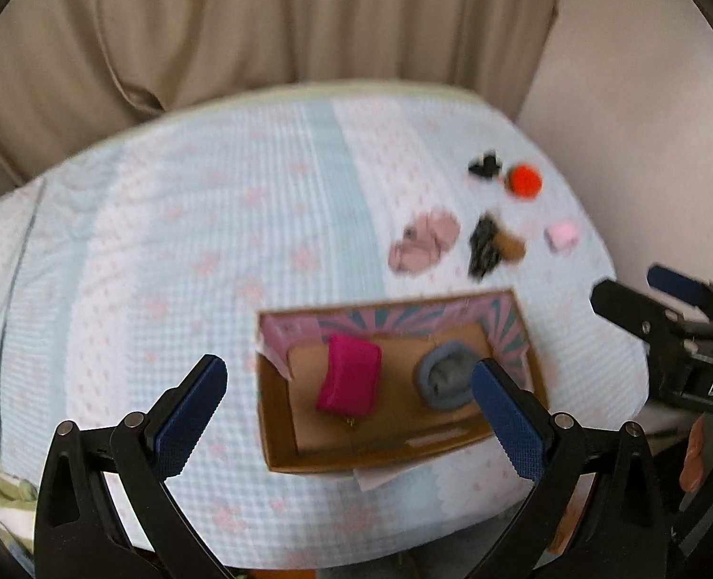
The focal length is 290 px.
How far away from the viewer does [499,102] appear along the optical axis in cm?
83.2

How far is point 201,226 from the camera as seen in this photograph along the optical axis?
1.353ft

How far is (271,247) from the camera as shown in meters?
0.41

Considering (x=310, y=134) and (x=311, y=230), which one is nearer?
(x=311, y=230)

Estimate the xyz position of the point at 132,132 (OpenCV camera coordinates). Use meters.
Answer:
(-0.598, -0.411, 0.521)

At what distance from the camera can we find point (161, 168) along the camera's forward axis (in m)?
0.46

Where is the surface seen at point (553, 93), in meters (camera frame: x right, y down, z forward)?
(0.655, -0.634, 0.630)

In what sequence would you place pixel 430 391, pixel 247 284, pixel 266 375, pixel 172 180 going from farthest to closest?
pixel 172 180 → pixel 247 284 → pixel 430 391 → pixel 266 375

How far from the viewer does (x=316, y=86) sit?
0.60 metres

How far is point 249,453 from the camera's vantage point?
29.2cm

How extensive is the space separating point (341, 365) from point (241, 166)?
39.6 cm

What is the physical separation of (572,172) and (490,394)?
38.43 inches

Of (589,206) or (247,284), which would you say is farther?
(589,206)

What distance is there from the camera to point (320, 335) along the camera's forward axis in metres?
0.33

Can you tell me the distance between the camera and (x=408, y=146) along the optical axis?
0.52 metres

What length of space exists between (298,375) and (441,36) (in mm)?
1061

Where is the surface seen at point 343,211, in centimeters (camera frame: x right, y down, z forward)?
(-2.0, -12.0, 44.1)

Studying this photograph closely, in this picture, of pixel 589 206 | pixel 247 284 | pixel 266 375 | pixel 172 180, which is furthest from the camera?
pixel 589 206

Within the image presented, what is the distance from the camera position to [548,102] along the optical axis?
26.38 inches

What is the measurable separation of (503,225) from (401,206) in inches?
7.33

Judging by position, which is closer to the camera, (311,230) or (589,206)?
(311,230)

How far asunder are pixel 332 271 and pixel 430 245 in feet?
0.50

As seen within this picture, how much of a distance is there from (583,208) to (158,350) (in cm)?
111.1
